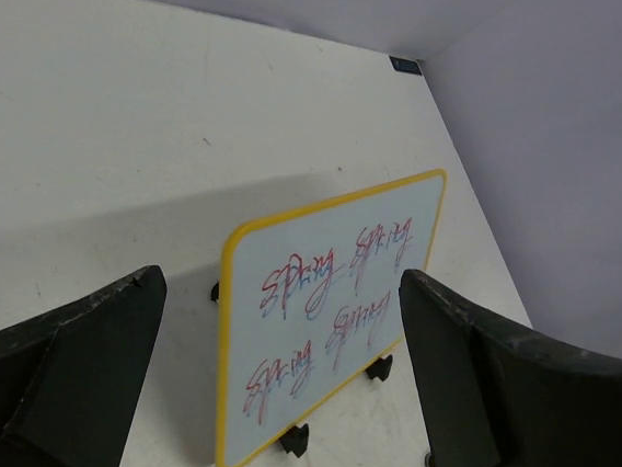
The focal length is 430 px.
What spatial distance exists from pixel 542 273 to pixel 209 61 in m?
0.740

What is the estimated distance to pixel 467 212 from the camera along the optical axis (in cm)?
81.9

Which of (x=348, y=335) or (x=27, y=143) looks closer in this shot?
(x=27, y=143)

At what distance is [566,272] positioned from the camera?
2.746 feet

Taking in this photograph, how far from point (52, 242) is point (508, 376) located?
342 mm

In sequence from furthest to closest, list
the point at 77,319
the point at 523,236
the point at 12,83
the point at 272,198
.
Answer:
the point at 523,236 > the point at 272,198 > the point at 12,83 > the point at 77,319

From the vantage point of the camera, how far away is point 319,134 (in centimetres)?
59.5

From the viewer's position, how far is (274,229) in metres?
0.278

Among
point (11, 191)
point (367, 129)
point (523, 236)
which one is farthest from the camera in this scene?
point (523, 236)

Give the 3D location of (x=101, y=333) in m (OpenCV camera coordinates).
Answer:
(-0.051, 0.024, 0.101)

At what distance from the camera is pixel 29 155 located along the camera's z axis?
331 mm

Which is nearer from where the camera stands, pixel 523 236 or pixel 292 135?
pixel 292 135

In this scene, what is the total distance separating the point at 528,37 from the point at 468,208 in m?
0.337

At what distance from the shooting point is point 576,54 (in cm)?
76.5

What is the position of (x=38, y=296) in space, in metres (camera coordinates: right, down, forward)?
(-0.199, 0.046, 0.305)

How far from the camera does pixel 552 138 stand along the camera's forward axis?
0.813 meters

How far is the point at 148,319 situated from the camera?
0.436ft

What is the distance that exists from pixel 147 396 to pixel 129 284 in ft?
0.834

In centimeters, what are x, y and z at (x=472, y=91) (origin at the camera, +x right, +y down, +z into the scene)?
(33.3, -29.3, 89.2)

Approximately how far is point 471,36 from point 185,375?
2.775ft

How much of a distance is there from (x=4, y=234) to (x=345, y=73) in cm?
54.8

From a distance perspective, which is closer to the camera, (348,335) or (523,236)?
(348,335)

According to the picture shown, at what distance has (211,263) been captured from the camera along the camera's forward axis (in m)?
0.413
